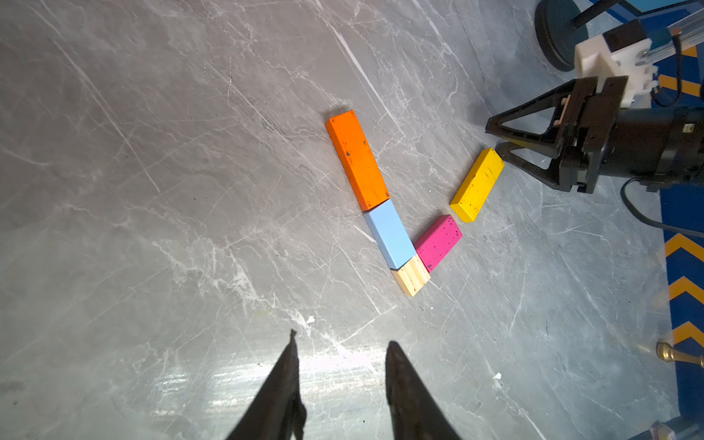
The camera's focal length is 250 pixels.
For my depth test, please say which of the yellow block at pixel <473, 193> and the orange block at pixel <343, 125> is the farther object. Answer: yellow block
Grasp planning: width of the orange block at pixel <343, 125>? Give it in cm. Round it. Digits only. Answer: 3
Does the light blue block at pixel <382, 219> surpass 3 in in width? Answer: no
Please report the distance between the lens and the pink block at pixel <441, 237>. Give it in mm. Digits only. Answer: 265
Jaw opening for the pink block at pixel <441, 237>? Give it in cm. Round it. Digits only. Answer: 3
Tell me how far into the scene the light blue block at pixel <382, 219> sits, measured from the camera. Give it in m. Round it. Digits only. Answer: 0.24
